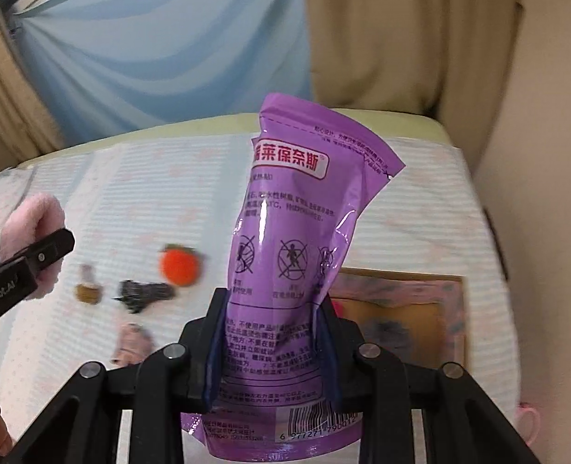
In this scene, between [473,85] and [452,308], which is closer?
[452,308]

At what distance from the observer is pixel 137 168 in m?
0.672

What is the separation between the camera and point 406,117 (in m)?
0.663

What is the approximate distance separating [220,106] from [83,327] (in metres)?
0.825

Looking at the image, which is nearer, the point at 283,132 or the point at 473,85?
the point at 283,132

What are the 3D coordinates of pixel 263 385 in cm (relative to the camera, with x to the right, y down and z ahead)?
(-0.7, 5.6, 9.3)

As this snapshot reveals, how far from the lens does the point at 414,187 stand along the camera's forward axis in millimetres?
526

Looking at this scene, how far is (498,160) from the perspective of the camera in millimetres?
591

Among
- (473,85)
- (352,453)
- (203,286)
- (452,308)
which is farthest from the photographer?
(473,85)

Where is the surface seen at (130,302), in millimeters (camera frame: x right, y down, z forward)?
(-276, 129, 445)

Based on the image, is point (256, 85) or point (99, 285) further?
point (256, 85)

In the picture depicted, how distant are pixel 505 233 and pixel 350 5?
0.678m

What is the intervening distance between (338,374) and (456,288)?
39.5cm

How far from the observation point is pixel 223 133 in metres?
0.702

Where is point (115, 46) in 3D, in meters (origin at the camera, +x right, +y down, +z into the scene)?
(-0.582, -0.648, 0.701)

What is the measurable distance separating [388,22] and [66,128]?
1.373 meters

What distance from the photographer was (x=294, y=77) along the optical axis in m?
0.831

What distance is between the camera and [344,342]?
8.8 cm

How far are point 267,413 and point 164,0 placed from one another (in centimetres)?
99.0

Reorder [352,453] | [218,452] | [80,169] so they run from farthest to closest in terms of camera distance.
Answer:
[80,169], [352,453], [218,452]

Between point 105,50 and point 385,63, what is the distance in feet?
3.035

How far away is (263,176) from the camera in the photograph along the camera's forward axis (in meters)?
0.103

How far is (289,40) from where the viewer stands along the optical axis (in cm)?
72.5
